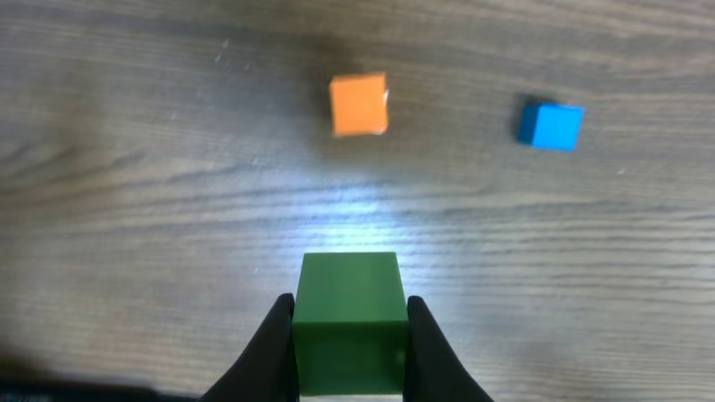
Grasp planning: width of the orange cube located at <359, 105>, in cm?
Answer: The orange cube located at <359, 105>: about 3.0 centimetres.
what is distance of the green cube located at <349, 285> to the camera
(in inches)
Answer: It's 3.5 inches away.
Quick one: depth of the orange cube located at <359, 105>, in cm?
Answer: 19.8 centimetres or so.
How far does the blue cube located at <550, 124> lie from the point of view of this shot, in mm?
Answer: Around 226 millimetres.
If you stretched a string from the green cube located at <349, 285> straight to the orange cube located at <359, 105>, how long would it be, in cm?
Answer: Roughly 13.1 centimetres in a straight line.
